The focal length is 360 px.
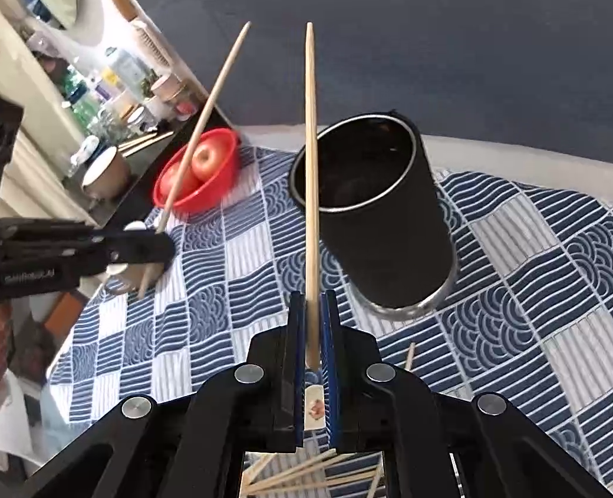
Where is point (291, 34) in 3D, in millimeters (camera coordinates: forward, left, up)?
(410, 19, 276)

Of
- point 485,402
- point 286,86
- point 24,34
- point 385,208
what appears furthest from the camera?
point 24,34

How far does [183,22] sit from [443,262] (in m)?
0.545

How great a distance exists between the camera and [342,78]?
43.9 centimetres

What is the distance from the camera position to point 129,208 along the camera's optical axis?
0.651m

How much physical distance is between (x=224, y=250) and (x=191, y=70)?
38.9 centimetres

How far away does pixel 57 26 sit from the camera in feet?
2.721

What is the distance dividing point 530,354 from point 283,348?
0.859 ft

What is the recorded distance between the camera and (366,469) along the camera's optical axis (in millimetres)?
270

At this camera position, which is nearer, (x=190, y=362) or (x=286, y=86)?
(x=190, y=362)

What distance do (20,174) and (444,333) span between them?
47.51 inches

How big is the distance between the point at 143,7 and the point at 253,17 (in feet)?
0.940

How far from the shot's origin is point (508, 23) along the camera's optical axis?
239 mm

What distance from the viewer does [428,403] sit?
0.234 feet

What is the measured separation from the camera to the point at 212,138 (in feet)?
1.861

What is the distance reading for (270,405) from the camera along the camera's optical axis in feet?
0.262

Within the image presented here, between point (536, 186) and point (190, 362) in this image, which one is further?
point (190, 362)

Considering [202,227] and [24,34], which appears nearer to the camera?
[202,227]

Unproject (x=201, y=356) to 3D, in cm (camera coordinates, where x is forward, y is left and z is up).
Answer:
(42.1, 12.8, -13.4)

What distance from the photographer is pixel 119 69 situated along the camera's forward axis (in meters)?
0.685

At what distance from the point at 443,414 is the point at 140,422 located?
6.7 centimetres

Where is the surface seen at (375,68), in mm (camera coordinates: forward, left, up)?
(388, -84, 214)

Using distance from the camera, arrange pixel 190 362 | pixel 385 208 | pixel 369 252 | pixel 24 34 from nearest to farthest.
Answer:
1. pixel 385 208
2. pixel 369 252
3. pixel 190 362
4. pixel 24 34
